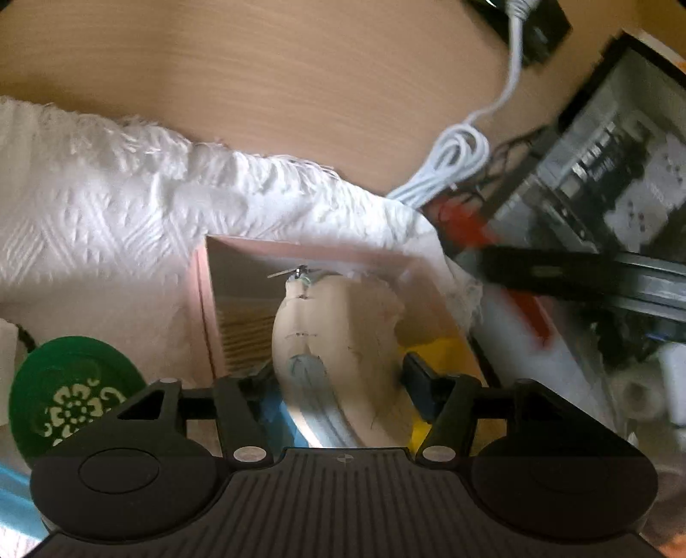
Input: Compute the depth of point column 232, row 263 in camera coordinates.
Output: 201 millimetres
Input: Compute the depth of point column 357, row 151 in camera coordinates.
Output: 289 millimetres
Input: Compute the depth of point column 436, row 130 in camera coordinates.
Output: 296 millimetres
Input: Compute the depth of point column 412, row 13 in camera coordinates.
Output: 184 millimetres
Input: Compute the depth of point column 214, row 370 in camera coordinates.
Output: 148 millimetres
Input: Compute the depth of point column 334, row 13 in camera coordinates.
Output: 171 millimetres
